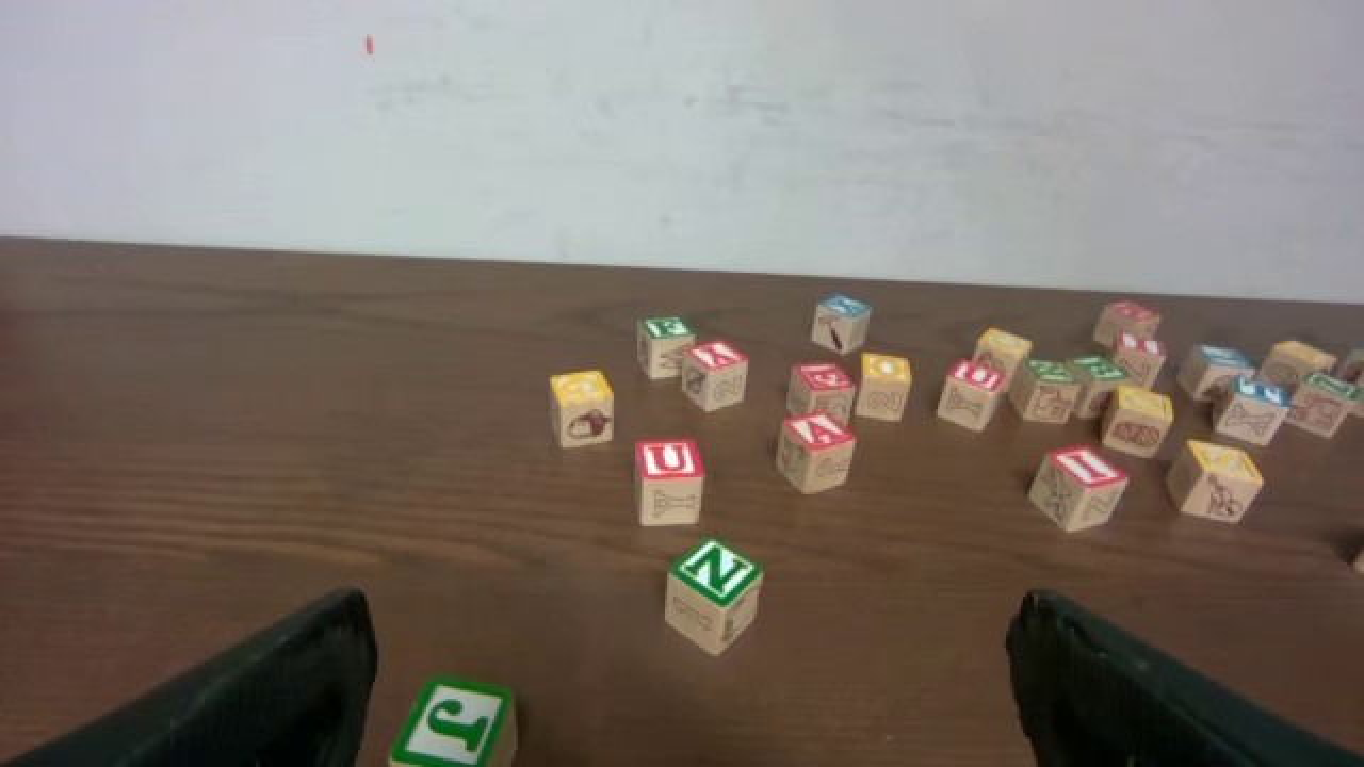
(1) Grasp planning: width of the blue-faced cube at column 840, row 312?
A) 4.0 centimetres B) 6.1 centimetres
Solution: A
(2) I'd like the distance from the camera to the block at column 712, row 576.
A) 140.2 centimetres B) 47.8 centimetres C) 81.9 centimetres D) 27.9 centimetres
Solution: D
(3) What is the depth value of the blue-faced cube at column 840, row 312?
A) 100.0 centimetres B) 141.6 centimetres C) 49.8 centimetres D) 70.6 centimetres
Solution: C
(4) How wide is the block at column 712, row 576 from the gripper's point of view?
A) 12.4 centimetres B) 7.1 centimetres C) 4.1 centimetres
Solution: C
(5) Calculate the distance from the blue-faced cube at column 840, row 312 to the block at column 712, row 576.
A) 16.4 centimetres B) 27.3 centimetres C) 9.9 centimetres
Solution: B
